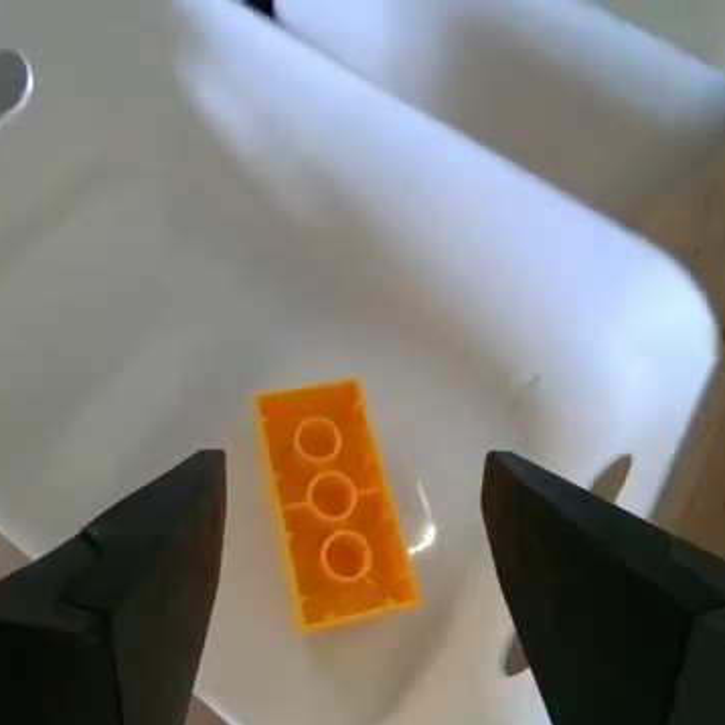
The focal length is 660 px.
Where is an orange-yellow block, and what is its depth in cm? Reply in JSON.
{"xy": [349, 564], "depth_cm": 16.9}
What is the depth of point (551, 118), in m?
0.227
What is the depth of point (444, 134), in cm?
16.4
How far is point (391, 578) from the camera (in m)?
0.168
